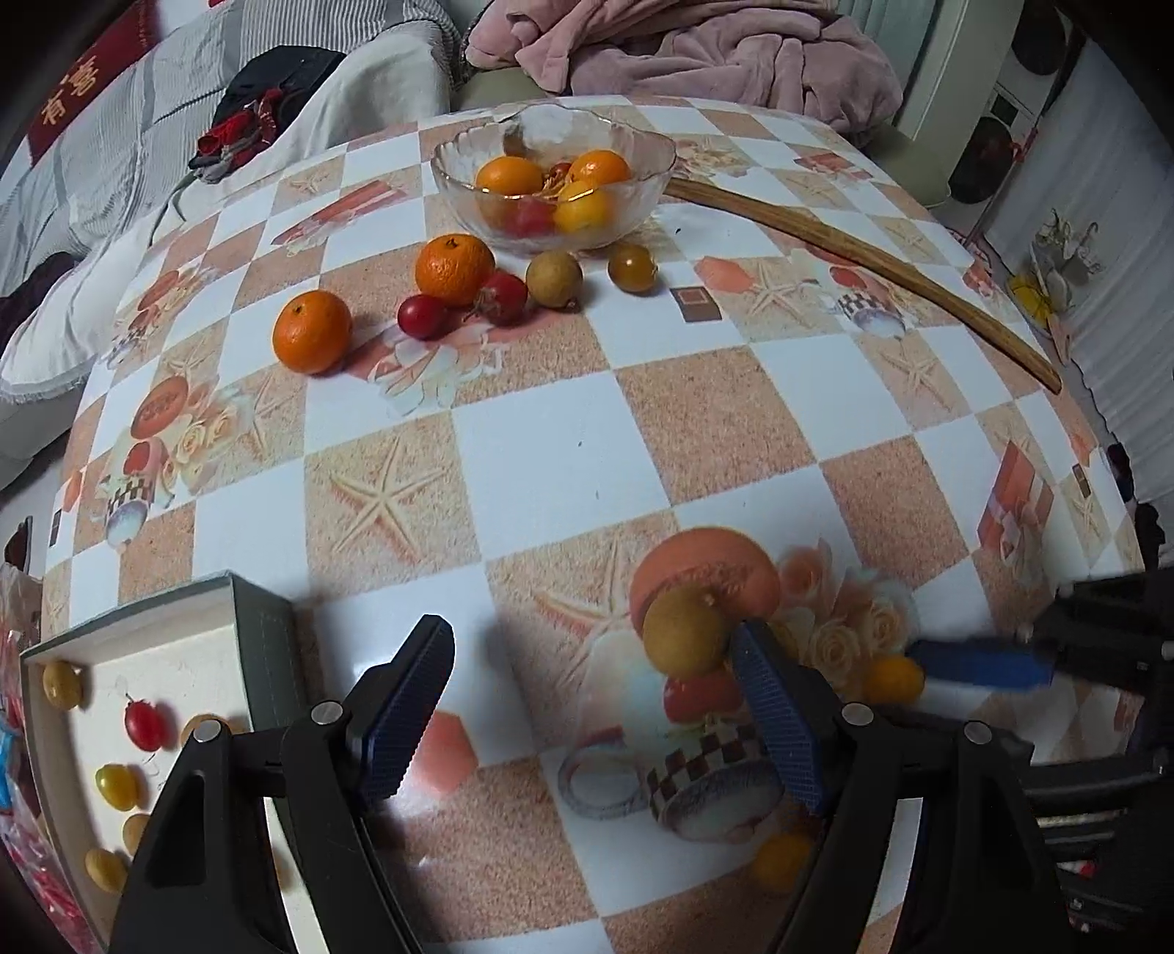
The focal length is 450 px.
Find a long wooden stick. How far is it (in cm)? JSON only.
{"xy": [866, 256], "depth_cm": 22.0}
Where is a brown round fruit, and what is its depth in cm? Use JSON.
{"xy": [683, 632], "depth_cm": 11.9}
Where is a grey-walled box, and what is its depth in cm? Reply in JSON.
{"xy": [257, 632], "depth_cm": 10.4}
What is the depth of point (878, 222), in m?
0.260
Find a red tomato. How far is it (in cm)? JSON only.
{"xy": [698, 694], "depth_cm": 13.0}
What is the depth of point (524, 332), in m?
0.185
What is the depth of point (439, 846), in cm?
10.6
